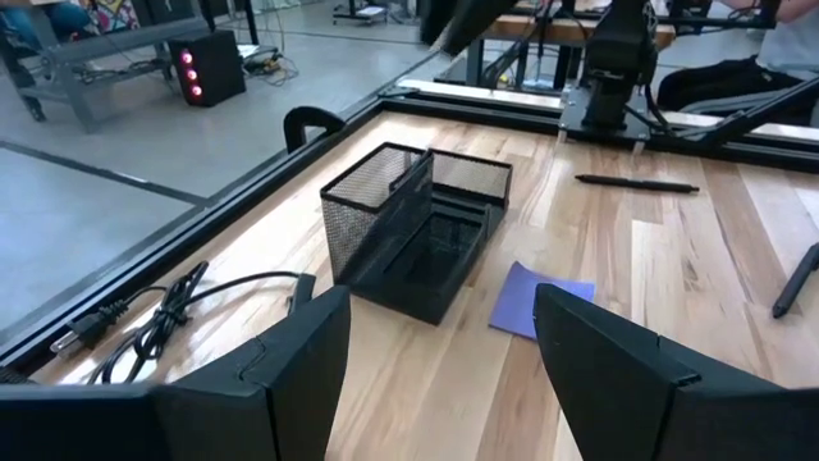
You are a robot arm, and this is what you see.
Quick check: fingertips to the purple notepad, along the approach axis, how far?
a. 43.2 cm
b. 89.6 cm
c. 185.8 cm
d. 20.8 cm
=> d
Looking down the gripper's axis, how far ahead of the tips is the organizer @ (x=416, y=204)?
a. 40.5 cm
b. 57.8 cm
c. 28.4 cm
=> c
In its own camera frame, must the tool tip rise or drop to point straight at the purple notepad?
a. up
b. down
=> b
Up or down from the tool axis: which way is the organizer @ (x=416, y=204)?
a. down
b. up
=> a
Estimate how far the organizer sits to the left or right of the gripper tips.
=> 0.7 cm left
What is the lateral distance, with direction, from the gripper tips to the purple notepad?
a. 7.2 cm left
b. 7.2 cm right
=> b
